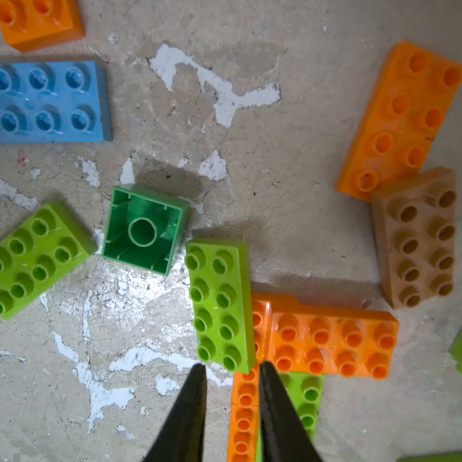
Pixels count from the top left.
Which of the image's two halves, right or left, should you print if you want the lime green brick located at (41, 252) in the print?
left

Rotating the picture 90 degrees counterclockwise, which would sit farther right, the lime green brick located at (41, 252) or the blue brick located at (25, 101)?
the lime green brick

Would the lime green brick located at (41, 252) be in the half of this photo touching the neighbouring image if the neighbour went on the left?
yes

